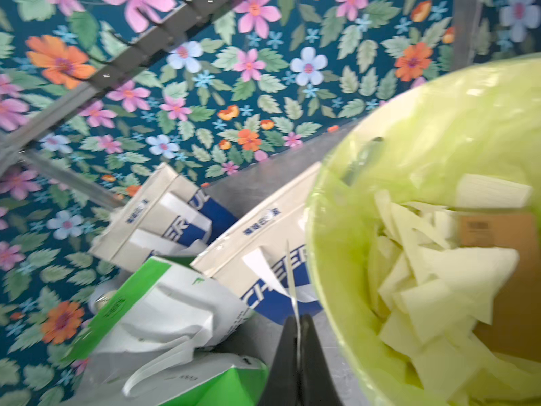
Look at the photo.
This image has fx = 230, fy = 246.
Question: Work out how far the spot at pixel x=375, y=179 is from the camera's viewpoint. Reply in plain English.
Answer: I'd estimate 24.4 centimetres.

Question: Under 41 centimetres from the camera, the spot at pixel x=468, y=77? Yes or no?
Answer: Yes

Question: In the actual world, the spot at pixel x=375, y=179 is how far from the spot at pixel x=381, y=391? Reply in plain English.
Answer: roughly 18.2 centimetres

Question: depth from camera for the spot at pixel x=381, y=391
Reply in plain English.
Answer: About 11.9 centimetres from the camera.

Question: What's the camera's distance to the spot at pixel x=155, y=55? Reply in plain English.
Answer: 52.8 centimetres from the camera.

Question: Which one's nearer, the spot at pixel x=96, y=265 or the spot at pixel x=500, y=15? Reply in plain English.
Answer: The spot at pixel x=500, y=15 is the nearer one.

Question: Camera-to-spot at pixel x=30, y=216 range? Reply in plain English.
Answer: I'd say 74.4 centimetres.

